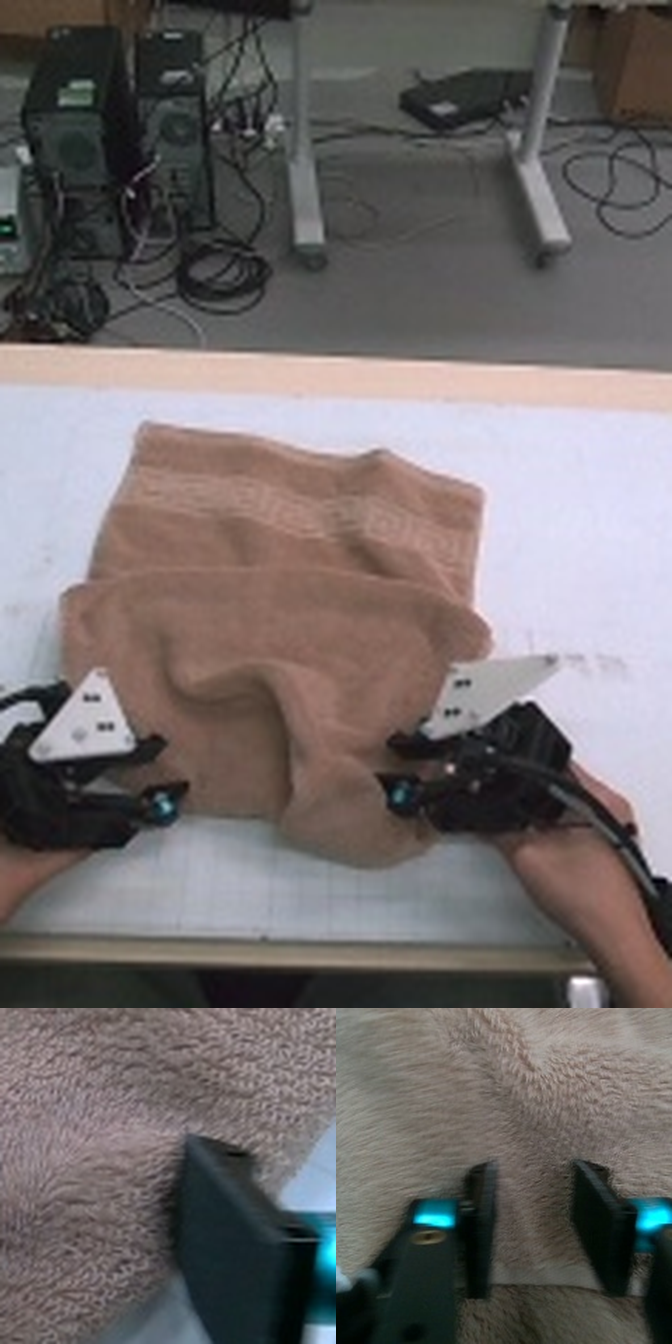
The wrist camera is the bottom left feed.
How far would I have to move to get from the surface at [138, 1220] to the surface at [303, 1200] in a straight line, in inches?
Around 1in.

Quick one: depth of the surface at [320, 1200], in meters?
Around 0.12m.

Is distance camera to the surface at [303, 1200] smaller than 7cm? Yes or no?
No.

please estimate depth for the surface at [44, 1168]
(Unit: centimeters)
Around 10cm.

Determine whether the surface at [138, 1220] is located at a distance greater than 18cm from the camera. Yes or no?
No.

